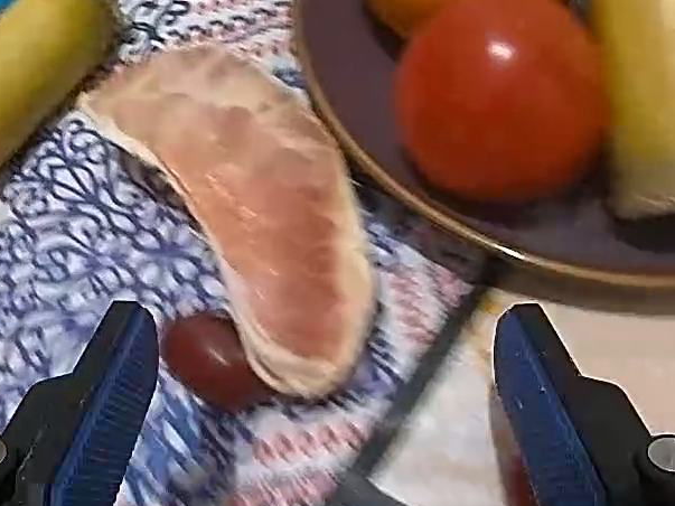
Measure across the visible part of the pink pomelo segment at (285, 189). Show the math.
Physical size ≈ 3.9 cm
Edges: (206, 242), (341, 153)
Apparent size = √((341 - 206)² + (242 - 153)²) = 162 px
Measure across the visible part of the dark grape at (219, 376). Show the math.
Physical size ≈ 2.6 cm
Edges: (181, 316), (242, 411)
Apparent size = √((242 - 181)² + (411 - 316)²) = 113 px
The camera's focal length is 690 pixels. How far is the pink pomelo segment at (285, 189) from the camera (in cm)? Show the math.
Depth = focal length × physical size / apparent size = 690 × 3.9 / 162 = 16.6 cm
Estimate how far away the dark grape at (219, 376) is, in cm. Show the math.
Depth = focal length × physical size / apparent size = 690 × 2.6 / 113 = 15.9 cm
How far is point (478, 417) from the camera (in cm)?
14.4
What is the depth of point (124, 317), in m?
0.108
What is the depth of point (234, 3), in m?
0.227
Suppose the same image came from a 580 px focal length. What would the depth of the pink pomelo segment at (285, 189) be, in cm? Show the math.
Depth = focal length × physical size / apparent size = 580 × 3.9 / 162 = 14.0 cm
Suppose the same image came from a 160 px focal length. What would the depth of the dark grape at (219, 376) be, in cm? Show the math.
Depth = focal length × physical size / apparent size = 160 × 2.6 / 113 = 3.7 cm
